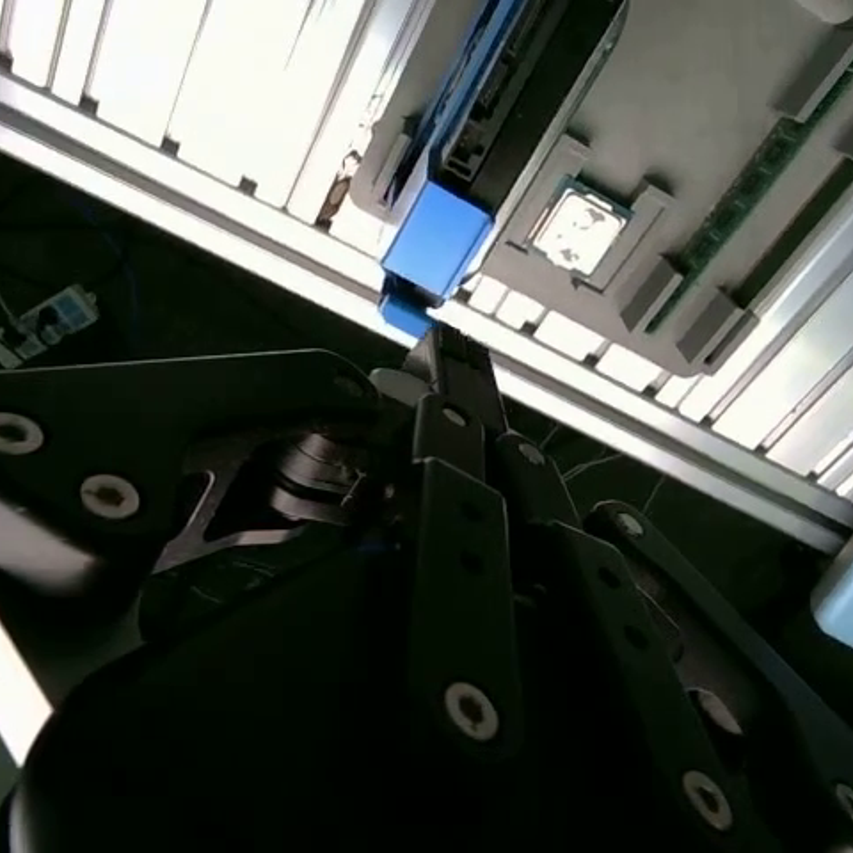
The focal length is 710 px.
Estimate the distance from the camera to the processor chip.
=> about 12.7 in
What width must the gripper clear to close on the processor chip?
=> about 1.4 in
